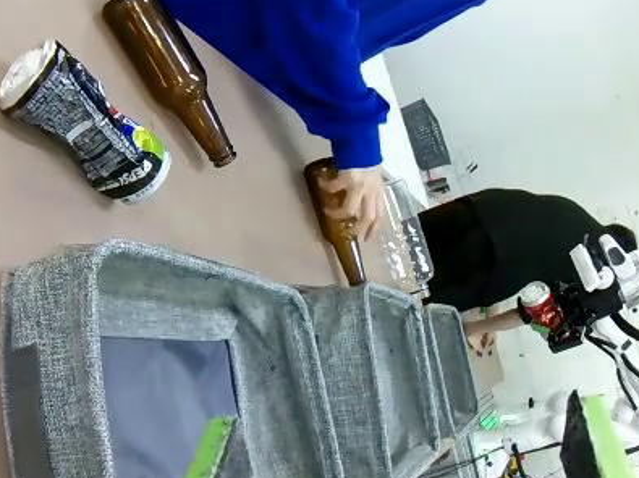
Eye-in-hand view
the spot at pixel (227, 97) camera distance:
68.8 cm
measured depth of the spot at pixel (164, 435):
39.9 cm
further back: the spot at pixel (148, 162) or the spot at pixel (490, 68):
the spot at pixel (490, 68)
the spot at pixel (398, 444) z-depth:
77.5 cm
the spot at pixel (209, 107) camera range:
54.4 cm
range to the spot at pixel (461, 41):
263.5 cm
